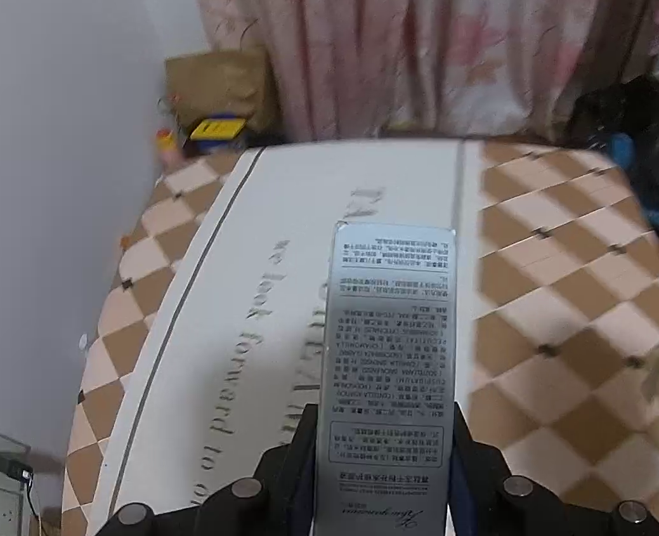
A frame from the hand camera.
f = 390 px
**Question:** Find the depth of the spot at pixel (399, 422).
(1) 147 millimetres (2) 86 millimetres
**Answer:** 2

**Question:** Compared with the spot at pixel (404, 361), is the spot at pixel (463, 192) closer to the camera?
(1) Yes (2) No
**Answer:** 2

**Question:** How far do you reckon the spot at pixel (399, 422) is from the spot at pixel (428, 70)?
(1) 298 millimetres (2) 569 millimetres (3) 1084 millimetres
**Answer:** 3

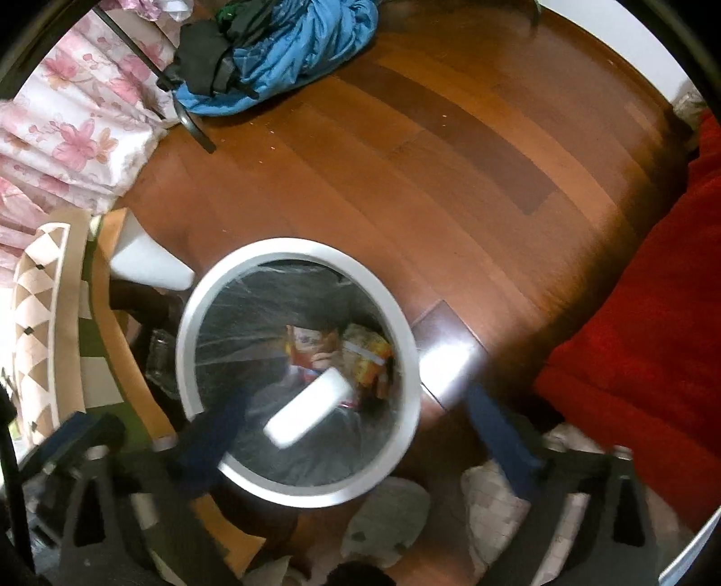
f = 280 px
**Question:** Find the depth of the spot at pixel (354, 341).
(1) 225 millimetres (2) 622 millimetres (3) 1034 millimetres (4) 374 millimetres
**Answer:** 4

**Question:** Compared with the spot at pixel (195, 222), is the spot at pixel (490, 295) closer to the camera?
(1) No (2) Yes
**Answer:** 2

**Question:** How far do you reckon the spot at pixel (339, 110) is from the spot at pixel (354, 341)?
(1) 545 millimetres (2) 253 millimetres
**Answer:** 1

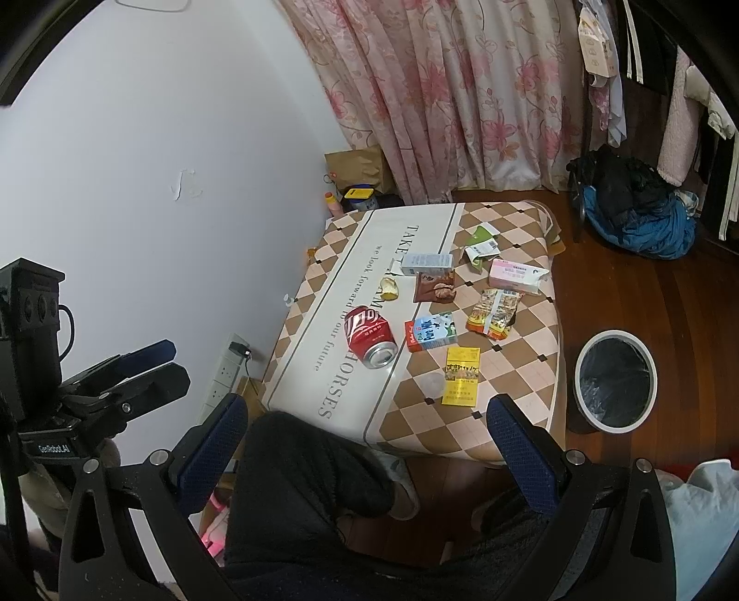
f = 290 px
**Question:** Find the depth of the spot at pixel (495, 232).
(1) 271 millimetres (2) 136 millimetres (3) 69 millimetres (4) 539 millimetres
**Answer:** 4

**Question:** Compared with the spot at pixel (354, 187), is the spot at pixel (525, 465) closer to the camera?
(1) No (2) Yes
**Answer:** 2

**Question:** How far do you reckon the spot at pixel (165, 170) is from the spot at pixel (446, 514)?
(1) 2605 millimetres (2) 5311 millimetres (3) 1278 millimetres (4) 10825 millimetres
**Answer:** 3

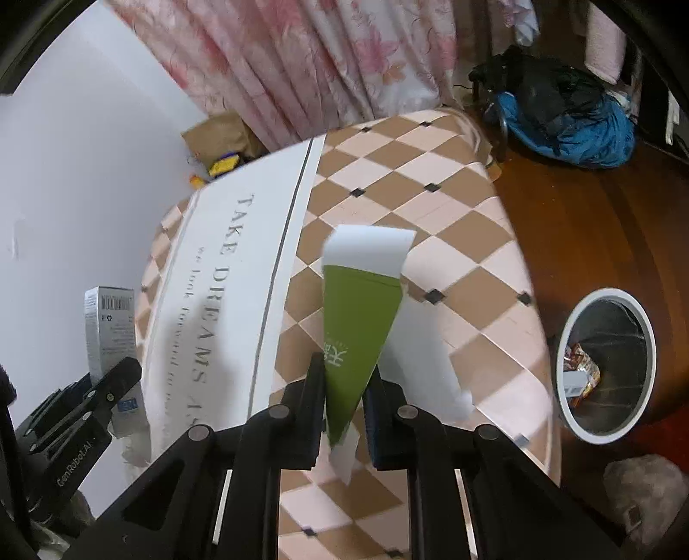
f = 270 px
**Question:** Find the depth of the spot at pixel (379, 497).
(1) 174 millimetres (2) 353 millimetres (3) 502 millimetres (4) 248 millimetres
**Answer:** 1

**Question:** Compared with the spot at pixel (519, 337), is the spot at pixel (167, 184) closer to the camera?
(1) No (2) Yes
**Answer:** 1

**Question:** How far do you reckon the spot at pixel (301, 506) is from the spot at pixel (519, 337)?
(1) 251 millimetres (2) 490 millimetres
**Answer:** 1

